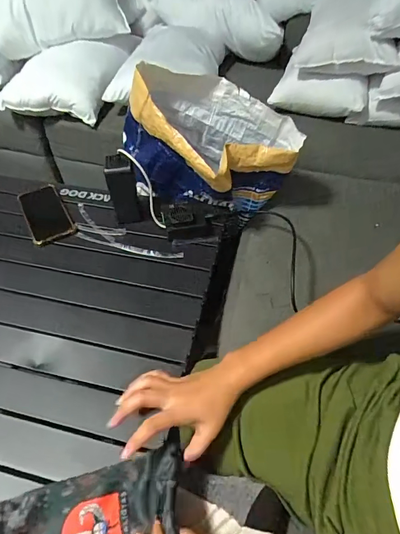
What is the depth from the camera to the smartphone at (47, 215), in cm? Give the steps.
Edge pixels: (38, 188), (57, 240)
Physical span across the view: about 11.2 cm
Span in pixels = sqrt((57 - 38)^2 + (240 - 188)^2) = 55 px
Focal length: about 360 px
Distance from the camera = focal length * physical span / span in pixels = 360 * 11.2 / 55 = 73.3 cm
